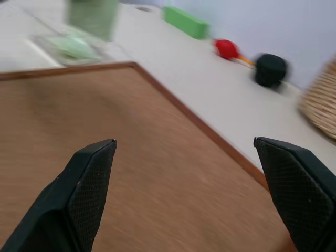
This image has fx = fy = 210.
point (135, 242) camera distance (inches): 6.6
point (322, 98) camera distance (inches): 15.9
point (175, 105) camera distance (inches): 13.0
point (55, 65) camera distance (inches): 13.7
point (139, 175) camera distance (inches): 8.5
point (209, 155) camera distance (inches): 10.4
